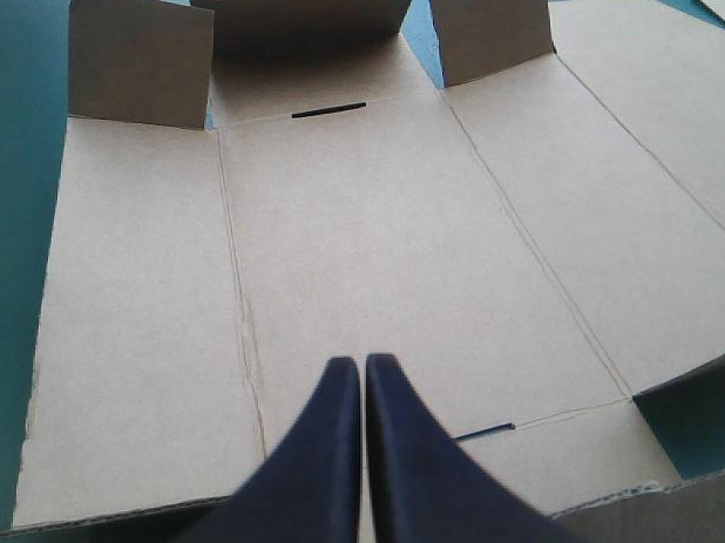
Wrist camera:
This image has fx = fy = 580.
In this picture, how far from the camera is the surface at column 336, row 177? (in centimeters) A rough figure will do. 41 centimeters
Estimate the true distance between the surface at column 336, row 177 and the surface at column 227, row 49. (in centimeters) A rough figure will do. 17 centimeters
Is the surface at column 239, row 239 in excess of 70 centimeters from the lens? no
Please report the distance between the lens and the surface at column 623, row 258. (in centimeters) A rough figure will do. 35 centimeters
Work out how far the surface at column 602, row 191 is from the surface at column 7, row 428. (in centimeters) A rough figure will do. 37 centimeters
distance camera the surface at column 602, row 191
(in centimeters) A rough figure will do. 39 centimeters
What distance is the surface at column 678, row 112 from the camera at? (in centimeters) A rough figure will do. 44 centimeters
